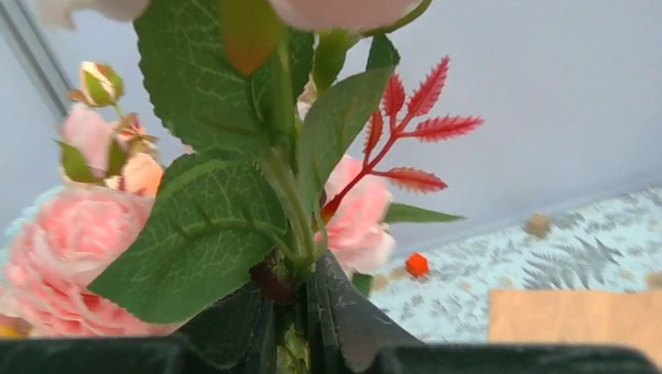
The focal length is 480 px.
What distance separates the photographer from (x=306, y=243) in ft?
0.381

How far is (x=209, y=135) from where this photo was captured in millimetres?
100

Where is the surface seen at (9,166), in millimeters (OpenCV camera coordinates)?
(-326, -21, 460)

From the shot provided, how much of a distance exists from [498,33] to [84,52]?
0.519 metres

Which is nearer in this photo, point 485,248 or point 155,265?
point 155,265

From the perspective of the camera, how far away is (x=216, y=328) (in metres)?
0.080

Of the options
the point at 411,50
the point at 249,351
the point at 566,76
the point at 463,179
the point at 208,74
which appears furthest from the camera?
the point at 463,179

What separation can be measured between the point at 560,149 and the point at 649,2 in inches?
8.57

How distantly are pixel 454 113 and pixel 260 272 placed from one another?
0.611 metres

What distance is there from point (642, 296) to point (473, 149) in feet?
0.956

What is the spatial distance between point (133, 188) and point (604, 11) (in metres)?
0.632

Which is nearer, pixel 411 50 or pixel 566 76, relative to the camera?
pixel 411 50

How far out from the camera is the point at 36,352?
0.103ft

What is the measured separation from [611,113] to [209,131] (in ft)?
2.515

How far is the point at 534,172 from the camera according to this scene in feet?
2.481

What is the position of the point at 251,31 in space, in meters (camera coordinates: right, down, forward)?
(-0.015, -0.028, 0.086)

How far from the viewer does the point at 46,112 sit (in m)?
0.550

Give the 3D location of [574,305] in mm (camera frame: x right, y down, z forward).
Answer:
(323, 158, 641)

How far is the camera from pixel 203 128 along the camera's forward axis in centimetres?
9.9

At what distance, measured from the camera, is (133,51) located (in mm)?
566

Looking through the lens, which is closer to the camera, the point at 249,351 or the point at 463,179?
the point at 249,351

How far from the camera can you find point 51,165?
0.529 metres

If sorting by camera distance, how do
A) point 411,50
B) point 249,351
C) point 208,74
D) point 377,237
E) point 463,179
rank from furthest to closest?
point 463,179 → point 411,50 → point 377,237 → point 208,74 → point 249,351
